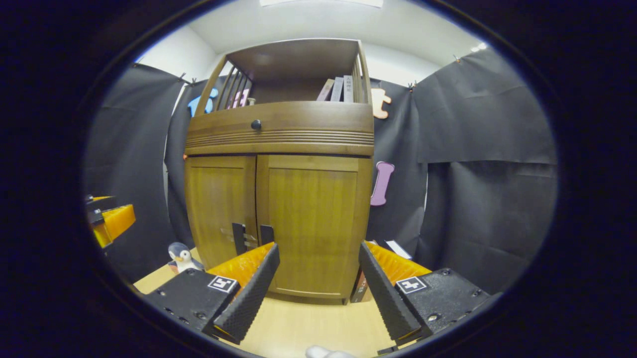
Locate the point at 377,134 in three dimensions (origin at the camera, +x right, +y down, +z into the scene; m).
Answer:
(0.388, -0.368, 0.958)

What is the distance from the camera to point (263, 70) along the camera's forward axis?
0.612 metres

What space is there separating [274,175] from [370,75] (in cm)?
123.2

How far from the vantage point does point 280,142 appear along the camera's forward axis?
14.27 inches

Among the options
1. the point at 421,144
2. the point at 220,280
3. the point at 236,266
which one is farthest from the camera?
the point at 421,144

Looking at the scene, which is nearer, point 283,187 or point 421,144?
point 283,187

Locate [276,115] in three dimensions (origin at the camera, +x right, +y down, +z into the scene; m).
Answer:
(-0.108, -0.195, 0.360)

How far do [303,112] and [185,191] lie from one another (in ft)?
1.522

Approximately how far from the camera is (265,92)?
2.466 ft

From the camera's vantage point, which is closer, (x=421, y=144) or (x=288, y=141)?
(x=288, y=141)

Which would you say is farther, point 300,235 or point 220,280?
point 300,235

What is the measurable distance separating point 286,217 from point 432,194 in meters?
0.971

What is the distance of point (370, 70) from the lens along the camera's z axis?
0.945 m

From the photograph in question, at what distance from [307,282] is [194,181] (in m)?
0.502

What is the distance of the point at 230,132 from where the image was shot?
0.364 meters

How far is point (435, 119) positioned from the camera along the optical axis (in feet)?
2.470

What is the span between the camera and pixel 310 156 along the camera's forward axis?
0.364 metres

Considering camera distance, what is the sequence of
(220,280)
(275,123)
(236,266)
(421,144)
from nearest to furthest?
(220,280), (236,266), (275,123), (421,144)

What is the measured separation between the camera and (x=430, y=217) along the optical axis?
2.824 ft

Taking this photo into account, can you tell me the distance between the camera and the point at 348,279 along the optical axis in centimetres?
40.1

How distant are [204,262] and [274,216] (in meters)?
0.424

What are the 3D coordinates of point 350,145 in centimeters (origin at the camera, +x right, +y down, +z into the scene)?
(7.2, -9.9, 35.6)

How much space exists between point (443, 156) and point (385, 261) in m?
0.937
